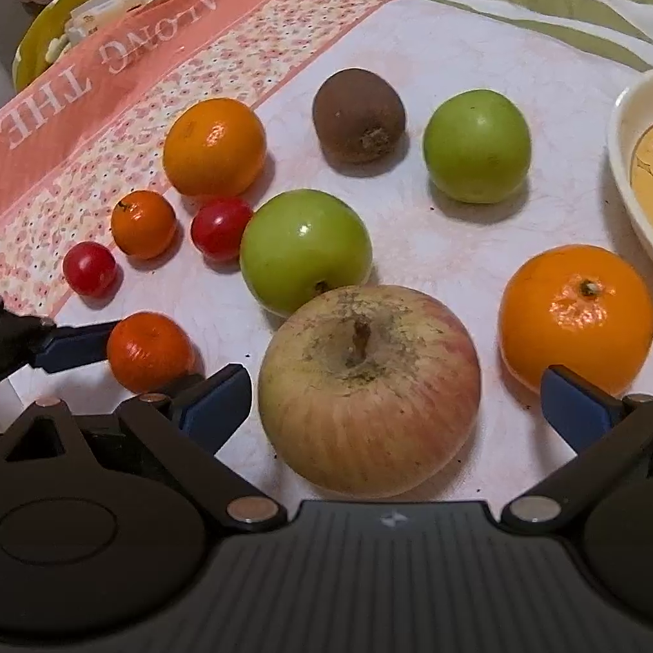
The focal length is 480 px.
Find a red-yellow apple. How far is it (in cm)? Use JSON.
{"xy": [369, 390], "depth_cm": 12.6}
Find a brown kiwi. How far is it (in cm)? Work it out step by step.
Pixel: (358, 113)
Edges: (315, 129), (401, 101)
Span in pixels = √((401 - 315)² + (129 - 101)²) = 90 px
Actual span ≈ 4.7 cm
Distance from the camera = focal length × actual span / span in pixels = 480 × 4.7 / 90 = 25.1 cm
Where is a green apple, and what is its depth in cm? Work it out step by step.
Pixel: (304, 242)
Edges: (242, 273), (361, 220)
Span in pixels = √((361 - 242)² + (273 - 220)²) = 130 px
Actual span ≈ 5.3 cm
Distance from the camera = focal length × actual span / span in pixels = 480 × 5.3 / 130 = 19.6 cm
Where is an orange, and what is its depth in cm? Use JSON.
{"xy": [576, 309], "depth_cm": 15.2}
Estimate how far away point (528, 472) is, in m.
0.17
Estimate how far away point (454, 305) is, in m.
0.21
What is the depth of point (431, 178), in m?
0.25
